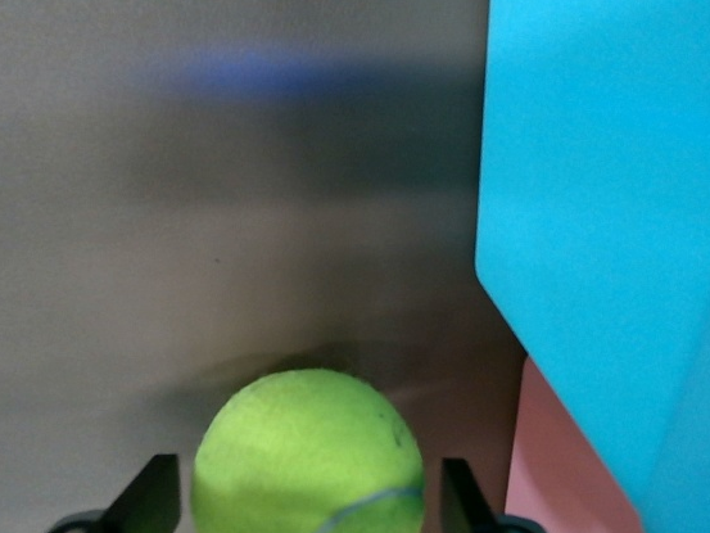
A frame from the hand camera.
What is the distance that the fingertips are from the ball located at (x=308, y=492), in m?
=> 0.046 metres
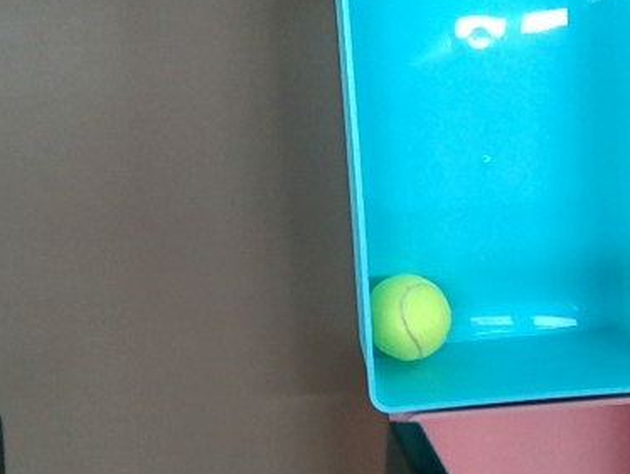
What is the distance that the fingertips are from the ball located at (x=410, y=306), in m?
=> 0.351 metres
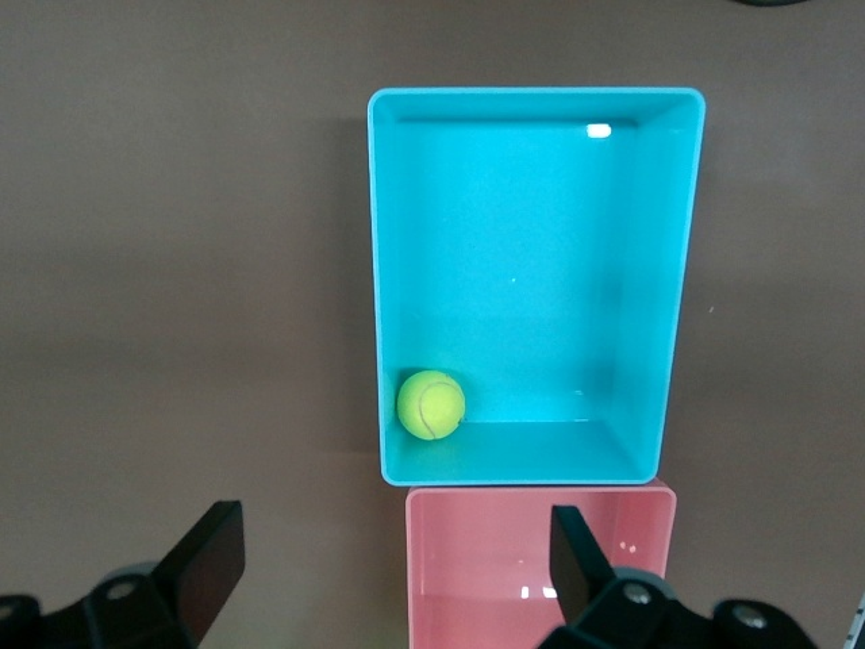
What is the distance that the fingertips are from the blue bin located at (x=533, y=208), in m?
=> 0.377 metres
